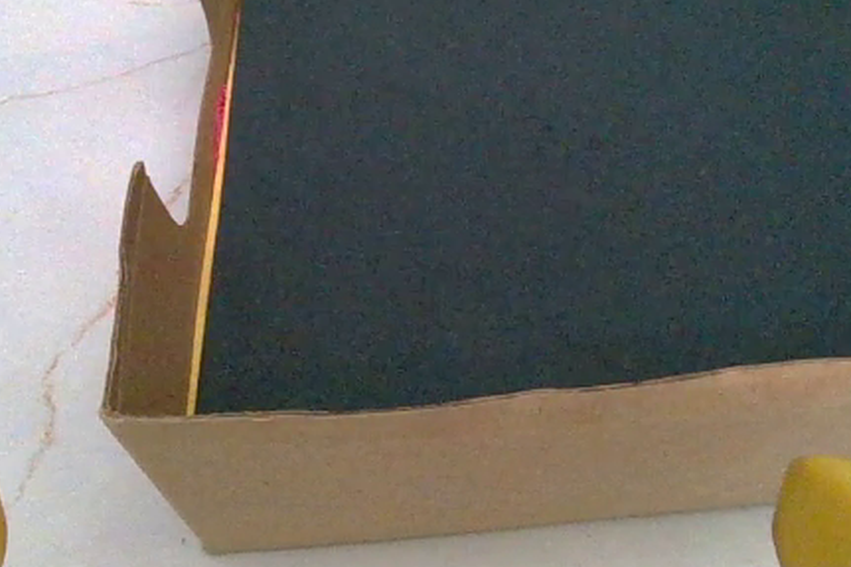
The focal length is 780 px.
L/R offset from the gripper to the brown cardboard box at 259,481 (centimetres; use signs: + is right):
-2.0
axial distance tip to the brown cardboard box (centimetres):
2.7
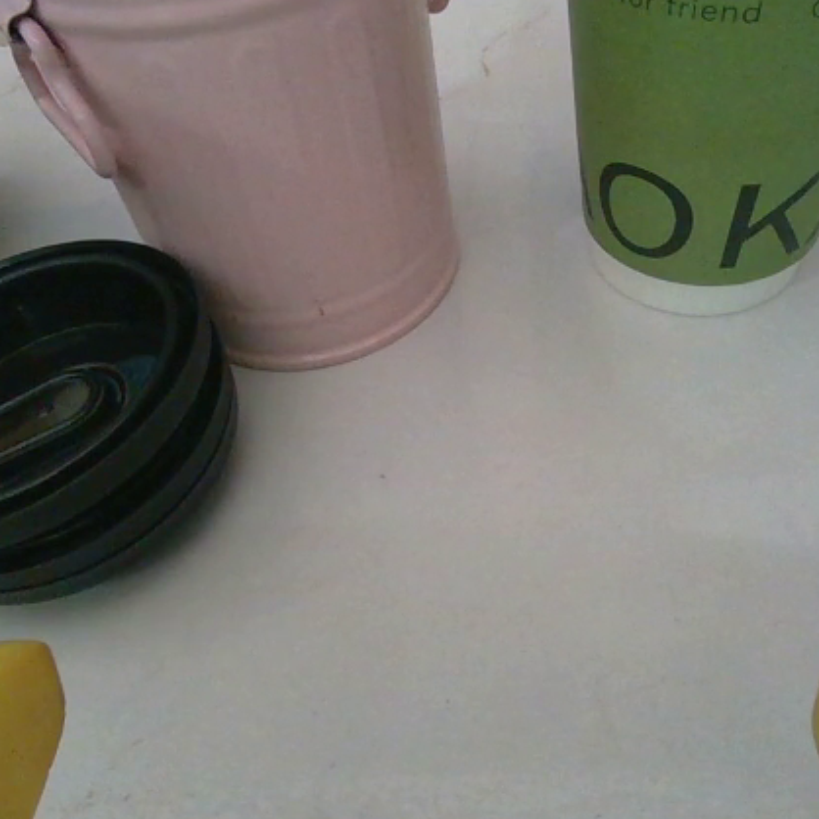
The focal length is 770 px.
L/R offset from the gripper to the black lid (centimetres; positive means right):
-9.9
axial distance tip to the black lid (centimetres):
9.6
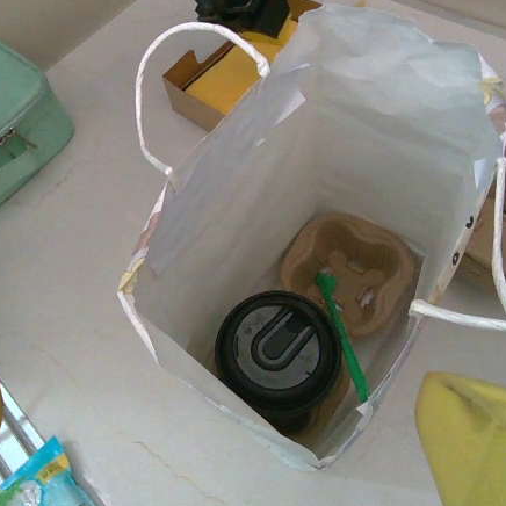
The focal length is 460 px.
L/R offset from the gripper to the black lid at 279,351 (centimetres; positive means right):
4.9
axial distance tip to the black lid at 279,351 (centimetres):
17.4
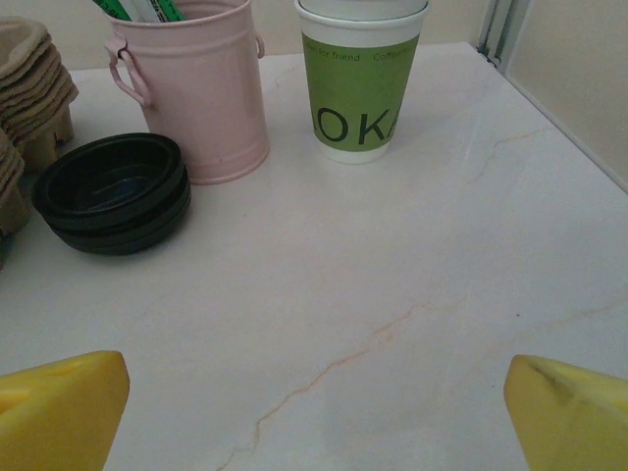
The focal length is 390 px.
L/R offset from the gripper to the cup at 358,61 (centimetres; use signs: + is right):
2.6
axial distance tip to the cup at 358,61 (centimetres):
19.6
